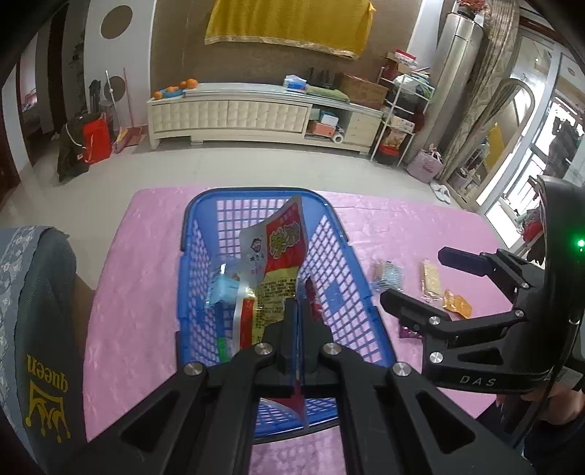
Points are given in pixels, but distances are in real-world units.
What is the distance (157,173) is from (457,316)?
60.11 inches

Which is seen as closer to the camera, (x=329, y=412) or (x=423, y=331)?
(x=423, y=331)

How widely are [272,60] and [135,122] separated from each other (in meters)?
1.232

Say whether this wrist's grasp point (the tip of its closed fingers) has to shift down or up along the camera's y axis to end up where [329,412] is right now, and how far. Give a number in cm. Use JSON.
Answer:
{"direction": "down", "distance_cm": 8.9}

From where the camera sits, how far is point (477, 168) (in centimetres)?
200.5

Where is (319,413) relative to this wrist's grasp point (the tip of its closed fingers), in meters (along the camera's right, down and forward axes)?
(0.018, 0.091, 0.001)

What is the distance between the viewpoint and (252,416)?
0.052 meters

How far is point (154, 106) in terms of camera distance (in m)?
1.049

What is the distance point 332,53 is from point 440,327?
6.140 feet

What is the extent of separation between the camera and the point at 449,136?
61.36 inches

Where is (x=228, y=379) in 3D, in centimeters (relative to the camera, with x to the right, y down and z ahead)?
(-2.2, 4.4, 6.1)

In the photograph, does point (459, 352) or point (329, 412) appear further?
point (329, 412)

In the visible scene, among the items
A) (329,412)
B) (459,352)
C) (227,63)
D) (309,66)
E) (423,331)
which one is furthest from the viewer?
(309,66)

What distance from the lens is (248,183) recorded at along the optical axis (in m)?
1.205

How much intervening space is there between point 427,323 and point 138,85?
6.808 ft

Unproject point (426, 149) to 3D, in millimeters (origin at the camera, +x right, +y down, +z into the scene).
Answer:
(1164, -851, 1621)

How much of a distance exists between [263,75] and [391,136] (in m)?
1.131

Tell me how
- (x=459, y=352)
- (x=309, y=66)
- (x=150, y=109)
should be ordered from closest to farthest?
(x=459, y=352) < (x=150, y=109) < (x=309, y=66)

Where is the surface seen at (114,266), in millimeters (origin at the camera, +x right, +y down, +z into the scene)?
(-307, 38, 288)

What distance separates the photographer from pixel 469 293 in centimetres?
40.5

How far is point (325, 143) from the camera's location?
5.192 ft

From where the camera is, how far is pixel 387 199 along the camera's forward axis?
56.1 centimetres

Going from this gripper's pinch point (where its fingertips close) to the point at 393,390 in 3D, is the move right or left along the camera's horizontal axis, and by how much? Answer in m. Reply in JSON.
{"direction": "right", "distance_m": 0.032}

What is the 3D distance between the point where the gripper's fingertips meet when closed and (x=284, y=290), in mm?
11

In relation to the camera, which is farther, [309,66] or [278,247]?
[309,66]

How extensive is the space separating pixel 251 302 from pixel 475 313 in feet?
1.653

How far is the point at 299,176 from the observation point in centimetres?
134.2
